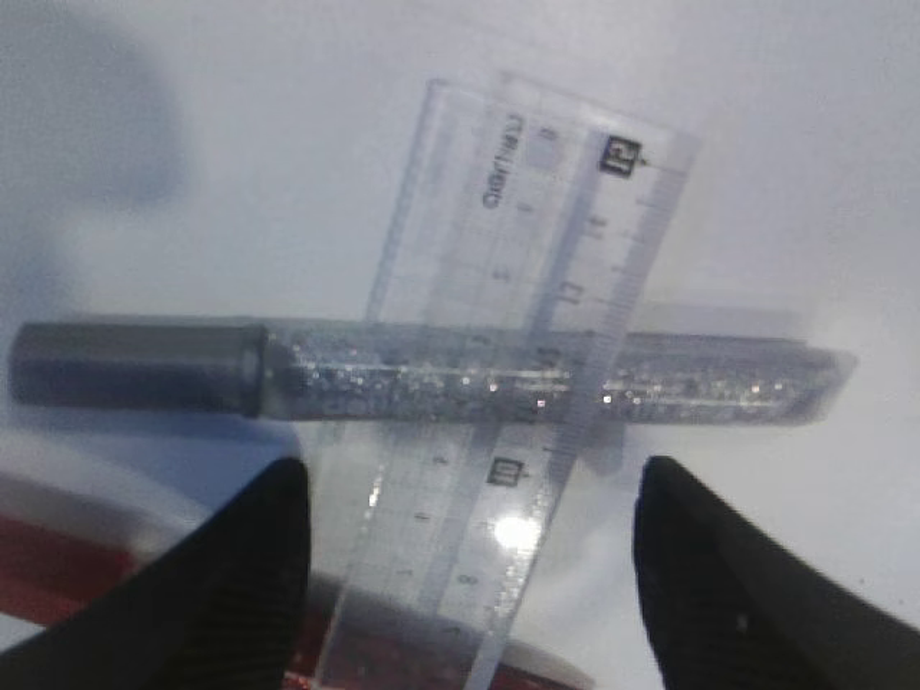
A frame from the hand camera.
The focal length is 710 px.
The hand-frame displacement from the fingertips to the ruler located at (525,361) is 0.008 meters right, 0.027 meters up and 0.000 meters forward.
